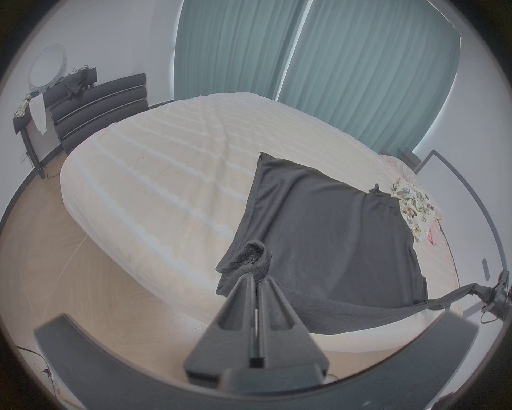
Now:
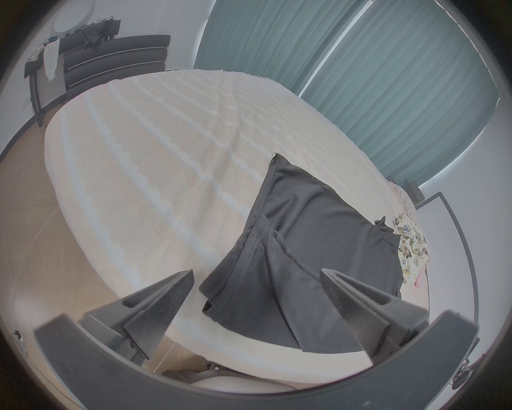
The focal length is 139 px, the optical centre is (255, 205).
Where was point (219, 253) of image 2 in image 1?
[230, 228]
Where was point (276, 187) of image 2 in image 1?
[265, 177]
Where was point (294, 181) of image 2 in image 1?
[280, 170]
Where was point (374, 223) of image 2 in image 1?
[367, 191]
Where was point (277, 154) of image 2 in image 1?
[261, 153]
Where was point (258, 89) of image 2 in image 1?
[236, 104]
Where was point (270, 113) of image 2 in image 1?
[250, 122]
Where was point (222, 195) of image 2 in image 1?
[224, 190]
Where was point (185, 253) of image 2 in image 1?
[205, 231]
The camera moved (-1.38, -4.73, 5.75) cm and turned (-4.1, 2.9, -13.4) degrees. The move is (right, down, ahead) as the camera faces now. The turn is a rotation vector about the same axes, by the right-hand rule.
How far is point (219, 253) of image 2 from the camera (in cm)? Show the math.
Match in image 1: (230, 228)
Lens distortion: small
Corrected for the turn = (230, 228) rotated by (4.1, -2.9, 13.4) degrees = (219, 211)
Parallax in y = 211 − 253 = -42 px
Pixels from centre = 211 − 205 = 6 px
Depth = (focal length × move down − pixels from centre × move ahead) / parallax = (139 × (-4.73) − 6 × 5.75) / (-42) = (-657.47 − 34.5) / (-42) = -691.97 / (-42) = 16.5 cm
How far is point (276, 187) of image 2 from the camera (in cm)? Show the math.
Match in image 1: (265, 177)
Lens distortion: small
Corrected for the turn = (265, 177) rotated by (4.1, -2.9, 13.4) degrees = (266, 169)
Parallax in y = 169 − 187 = -18 px
Pixels from centre = 169 − 205 = -36 px
Depth = (focal length × move down − pixels from centre × move ahead) / parallax = (139 × (-4.73) − (-36) × 5.75) / (-18) = (-657.47 − (-207)) / (-18) = -450.47 / (-18) = 25.0 cm
